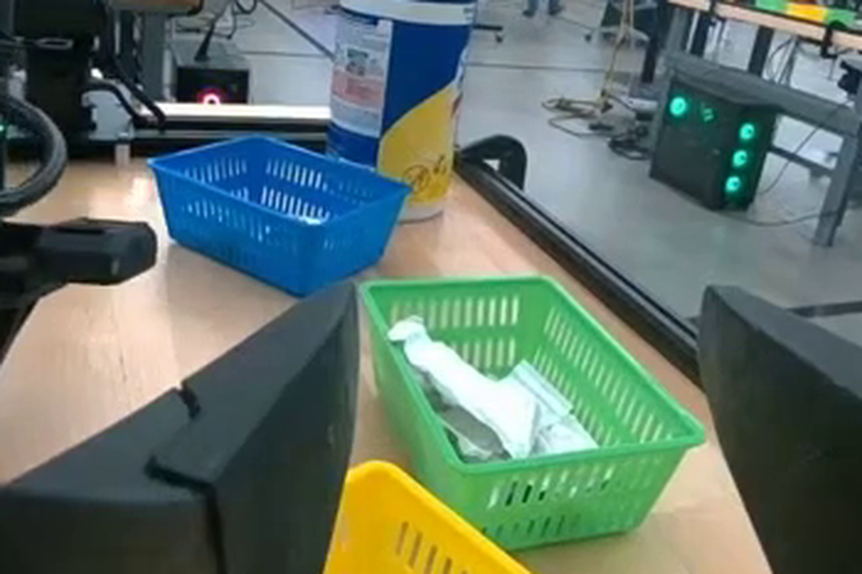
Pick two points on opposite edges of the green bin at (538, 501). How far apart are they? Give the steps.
True size ≈ 16.9 cm
Opposite edges: (386, 281), (635, 526)
Size in the image = √((635 - 386)² + (526 - 281)²) = 349 px
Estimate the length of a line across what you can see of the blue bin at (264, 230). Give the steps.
True size ≈ 17.9 cm
Opposite edges: (154, 161), (382, 252)
Size in the image = √((382 - 154)² + (252 - 161)²) = 245 px
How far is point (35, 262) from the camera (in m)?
0.327
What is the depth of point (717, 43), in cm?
340.8
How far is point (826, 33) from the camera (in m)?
2.367
